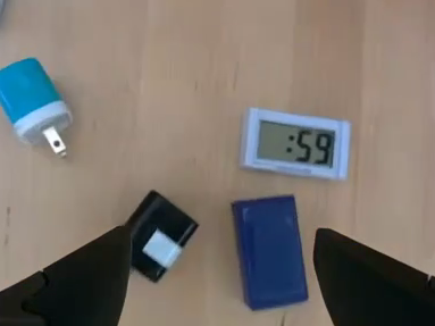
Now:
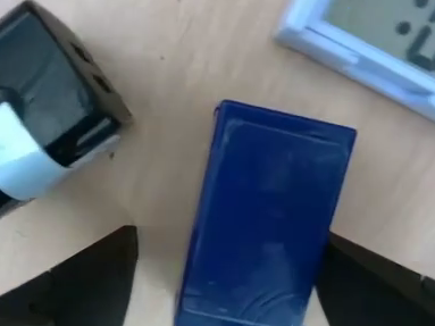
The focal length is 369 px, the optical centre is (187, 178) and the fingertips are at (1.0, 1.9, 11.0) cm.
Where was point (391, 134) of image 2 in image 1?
[304, 190]
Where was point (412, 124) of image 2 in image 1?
[310, 183]
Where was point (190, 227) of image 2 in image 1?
[238, 262]
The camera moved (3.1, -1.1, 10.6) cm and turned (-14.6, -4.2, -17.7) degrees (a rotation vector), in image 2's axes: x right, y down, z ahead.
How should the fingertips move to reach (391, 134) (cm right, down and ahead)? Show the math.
Same point in image 1: (304, 190)
Lens distortion: small
With the camera's turn undone = (304, 190) rotated by (14.6, 4.2, 17.7) degrees = (341, 136)
Parallax in x = 341 - 391 = -50 px
Pixels from centre = 341 - 187 = 154 px
Depth = (focal length * move right - pixels from centre * move ahead) / parallax = (369 * 3.1 - 154 * 10.6) / (-50) = (1143.9 - 1632.4) / (-50) = -488.5 / (-50) = 9.8 cm
Right of the camera = (x - centre x) * depth / focal length = (391 - 187) * 9.8 / 369 = 5.4 cm
Down from the camera = (y - centre y) * depth / focal length = (134 - 178) * 9.8 / 369 = -1.2 cm
From the fingertips = (right, down, depth) - fingertips = (5.4, -1.2, 9.8) - (1.0, 1.9, 11.0) = (4.4, -3.1, -1.2) cm
Would closing now pinch that exact spot? no
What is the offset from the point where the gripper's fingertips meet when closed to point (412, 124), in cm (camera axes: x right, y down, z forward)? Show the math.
Same point in image 1: (310, 183)
Lens distortion: small
With the camera's turn undone = (310, 183) rotated by (14.6, 4.2, 17.7) degrees = (350, 131)
Parallax in x = 350 - 412 = -62 px
Pixels from centre = 350 - 187 = 163 px
Depth = (focal length * move right - pixels from centre * move ahead) / parallax = (369 * 3.1 - 163 * 10.6) / (-62) = (1143.9 - 1727.8) / (-62) = -583.9 / (-62) = 9.4 cm
Right of the camera = (x - centre x) * depth / focal length = (412 - 187) * 9.4 / 369 = 5.7 cm
Down from the camera = (y - centre y) * depth / focal length = (124 - 178) * 9.4 / 369 = -1.4 cm
From the fingertips = (right, down, depth) - fingertips = (5.7, -1.4, 9.4) - (1.0, 1.9, 11.0) = (4.7, -3.3, -1.6) cm
Would closing now pinch that exact spot? no
